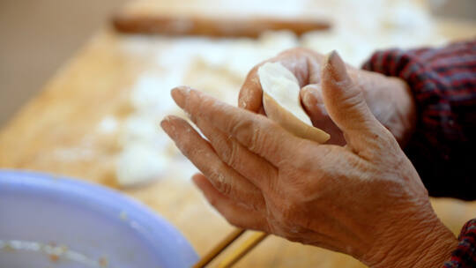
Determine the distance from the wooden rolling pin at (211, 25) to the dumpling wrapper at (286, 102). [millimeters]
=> 466
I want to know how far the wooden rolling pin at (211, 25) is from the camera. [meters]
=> 0.85
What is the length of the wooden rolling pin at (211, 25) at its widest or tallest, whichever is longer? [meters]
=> 0.28
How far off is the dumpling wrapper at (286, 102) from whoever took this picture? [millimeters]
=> 402
